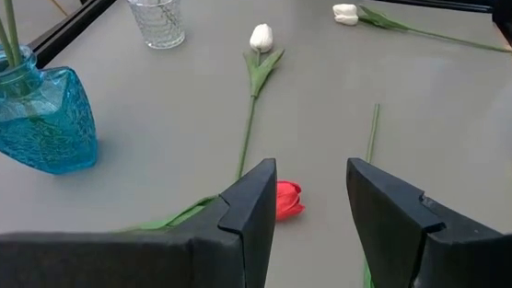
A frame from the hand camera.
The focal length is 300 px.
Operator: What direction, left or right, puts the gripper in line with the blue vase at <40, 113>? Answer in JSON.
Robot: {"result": "left"}
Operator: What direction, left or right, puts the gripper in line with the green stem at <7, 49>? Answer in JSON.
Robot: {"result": "left"}
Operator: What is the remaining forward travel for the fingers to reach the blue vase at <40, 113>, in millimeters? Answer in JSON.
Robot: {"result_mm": 132}
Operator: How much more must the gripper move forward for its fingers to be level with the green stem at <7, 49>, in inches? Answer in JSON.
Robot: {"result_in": 5.4}
